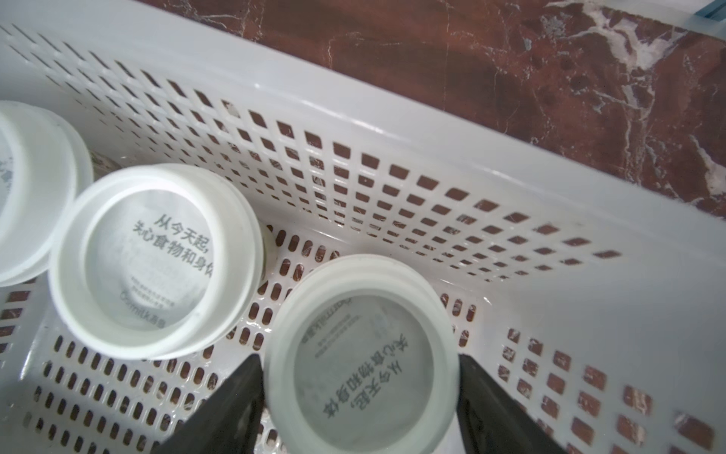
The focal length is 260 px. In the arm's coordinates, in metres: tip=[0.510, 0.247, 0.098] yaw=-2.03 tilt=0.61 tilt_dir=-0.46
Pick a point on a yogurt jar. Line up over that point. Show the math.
Yogurt jar: pixel (361, 360)
Spot straight below the gripper: (358, 368)
Gap right in the image ≈ 0.000 m
Gap up in the image ≈ 0.007 m
Image right, in the arm's axes = (cos(yaw), sin(yaw)) = (cos(-2.03), sin(-2.03)) = (-0.443, -0.896)
Image up, in the arm's axes = (-sin(yaw), cos(yaw)) = (0.896, -0.443)
Move = gap right × image right + gap up × image up = 0.000 × (-0.443, -0.896) + 0.007 × (0.896, -0.443) = (0.006, -0.003) m
New position = tip + move = (0.510, 0.247) + (0.006, -0.003) = (0.516, 0.244) m
Distance to move = √(0.006² + (-0.003)²) = 0.007 m
Lined up before the move (within 0.02 m)? 0.007 < 0.02, so yes
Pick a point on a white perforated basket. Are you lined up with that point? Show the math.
White perforated basket: pixel (573, 270)
Spot straight below the gripper: (358, 368)
Gap right in the image ≈ 0.086 m
Gap up in the image ≈ 0.035 m
Image right, in the arm's axes = (cos(yaw), sin(yaw)) = (cos(-2.03), sin(-2.03)) = (-0.443, -0.896)
Image up, in the arm's axes = (-sin(yaw), cos(yaw)) = (0.896, -0.443)
Move = gap right × image right + gap up × image up = 0.086 × (-0.443, -0.896) + 0.035 × (0.896, -0.443) = (-0.007, -0.093) m
New position = tip + move = (0.510, 0.247) + (-0.007, -0.093) = (0.503, 0.154) m
Distance to move = √((-0.007)² + (-0.093)²) = 0.093 m
Lined up (within 0.02 m)? 0.093 ≥ 0.02, so no
